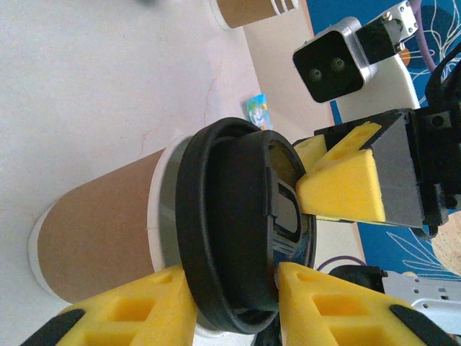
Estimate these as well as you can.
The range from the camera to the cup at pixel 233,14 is 43.2 cm.
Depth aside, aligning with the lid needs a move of 0.1 cm right and 2.2 cm up.
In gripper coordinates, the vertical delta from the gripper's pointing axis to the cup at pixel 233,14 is 10.4 cm up.
